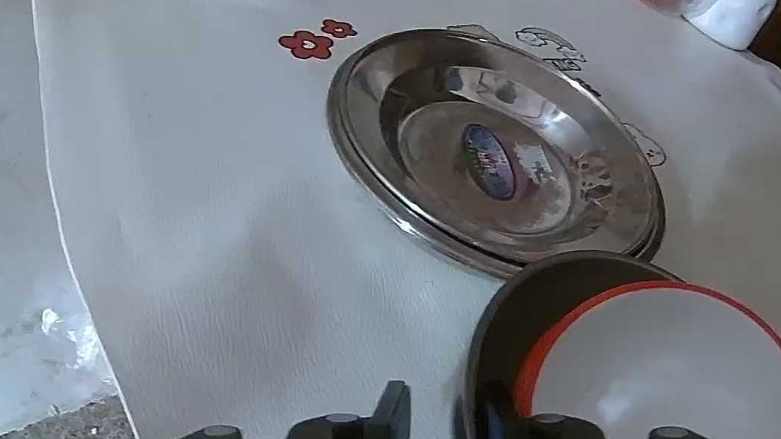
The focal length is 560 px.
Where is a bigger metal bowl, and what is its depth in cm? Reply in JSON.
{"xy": [480, 145], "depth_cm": 27.5}
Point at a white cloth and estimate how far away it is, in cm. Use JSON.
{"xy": [252, 291], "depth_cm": 18.9}
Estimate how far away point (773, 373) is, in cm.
15.4
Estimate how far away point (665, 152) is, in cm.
35.9
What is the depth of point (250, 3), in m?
0.305
